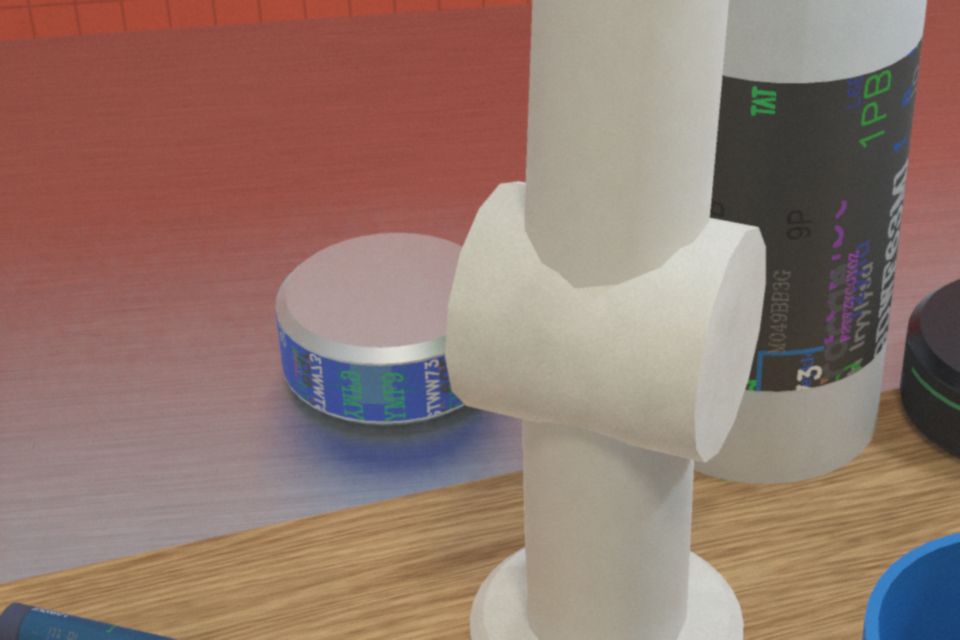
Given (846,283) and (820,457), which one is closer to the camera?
(846,283)

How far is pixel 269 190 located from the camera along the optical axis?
0.81 meters

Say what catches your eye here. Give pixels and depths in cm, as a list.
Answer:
- can (371, 328): 65.3 cm

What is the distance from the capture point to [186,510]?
2.057 ft

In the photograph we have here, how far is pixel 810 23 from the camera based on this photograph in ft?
1.73

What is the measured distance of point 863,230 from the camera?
22.73 inches

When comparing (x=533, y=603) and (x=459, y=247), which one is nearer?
(x=533, y=603)

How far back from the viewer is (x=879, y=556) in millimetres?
595

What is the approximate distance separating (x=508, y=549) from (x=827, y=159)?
0.545 ft

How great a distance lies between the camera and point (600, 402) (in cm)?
44.7

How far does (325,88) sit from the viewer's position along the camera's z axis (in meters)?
0.88

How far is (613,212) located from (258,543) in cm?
23.2

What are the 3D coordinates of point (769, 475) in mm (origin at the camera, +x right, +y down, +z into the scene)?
(100, 54, 625)

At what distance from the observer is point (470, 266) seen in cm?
45.2

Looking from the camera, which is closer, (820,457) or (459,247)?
(820,457)

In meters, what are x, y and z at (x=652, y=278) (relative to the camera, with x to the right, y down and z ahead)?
(0.042, -0.010, 0.438)

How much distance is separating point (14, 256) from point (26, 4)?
29.0 centimetres

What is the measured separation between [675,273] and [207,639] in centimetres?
22.1
